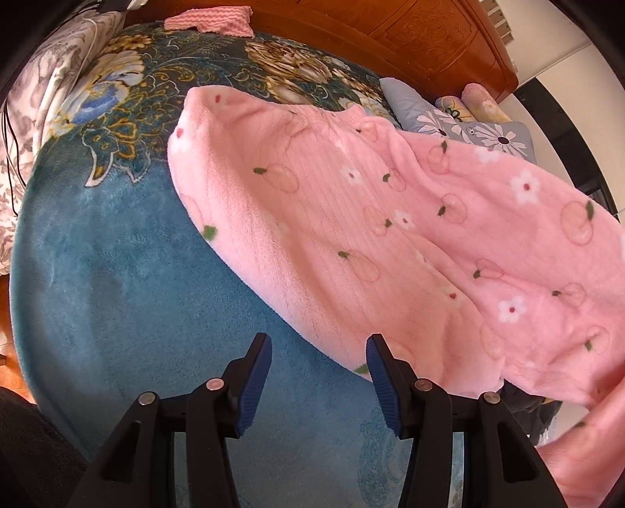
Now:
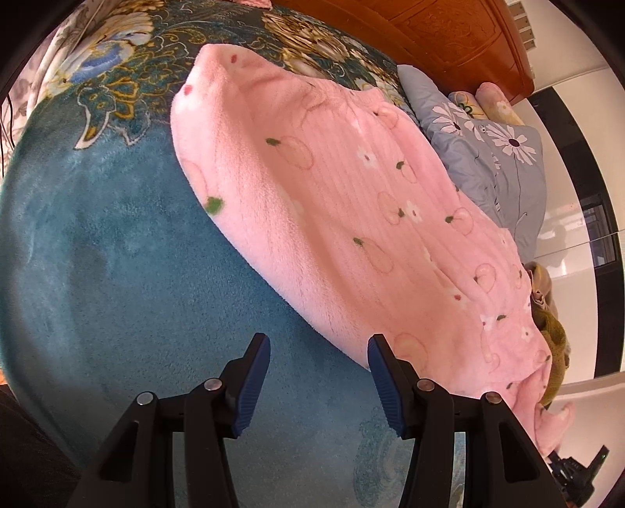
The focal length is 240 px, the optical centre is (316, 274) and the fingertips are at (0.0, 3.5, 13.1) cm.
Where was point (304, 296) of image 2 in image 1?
[290, 306]
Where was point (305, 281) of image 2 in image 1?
[289, 293]
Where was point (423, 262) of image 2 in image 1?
[413, 266]
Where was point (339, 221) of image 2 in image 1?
[324, 237]
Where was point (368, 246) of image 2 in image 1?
[353, 258]
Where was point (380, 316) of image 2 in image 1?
[362, 323]
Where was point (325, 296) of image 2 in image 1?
[308, 305]
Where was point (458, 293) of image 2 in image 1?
[453, 291]
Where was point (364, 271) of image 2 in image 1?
[347, 281]
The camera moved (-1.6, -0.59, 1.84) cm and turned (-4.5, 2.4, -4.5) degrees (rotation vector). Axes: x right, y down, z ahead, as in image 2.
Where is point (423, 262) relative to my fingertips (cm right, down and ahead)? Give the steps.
Same point in image 1: (413, 266)
Lens distortion: too large to triangulate
Depth by eye ≈ 23.9 cm
Right of the camera ≈ 11.5 cm
Down from the camera ≈ -1.3 cm
From the fingertips = (right, down, depth) - fingertips = (11.5, -1.3, 23.9) - (0.0, 3.5, 13.1) = (11.5, -4.8, 10.8) cm
Between the fingers? no
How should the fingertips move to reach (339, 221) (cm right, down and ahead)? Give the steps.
Same point in image 1: (324, 237)
Lens distortion: small
Without the rotation = (324, 237) rotated by (4.5, -2.4, 4.5) degrees = (318, 218)
Shift in x = 318 - 339 = -21 px
Pixels from centre = 318 - 316 = 2 px
Depth = (focal length * move right - pixels from centre * move ahead) / shift = (240 * (-1.6) - 2 * 1.84) / (-21) = (-384 - 3.68) / (-21) = -387.68 / (-21) = 18.5 cm
Right of the camera = (x - centre x) * depth / focal length = (339 - 316) * 18.5 / 240 = 1.8 cm
Down from the camera = (y - centre y) * depth / focal length = (221 - 274) * 18.5 / 240 = -4.1 cm
From the fingertips = (right, down, depth) - fingertips = (1.8, -4.1, 18.5) - (0.0, 3.5, 13.1) = (1.8, -7.6, 5.4) cm
Between the fingers? no
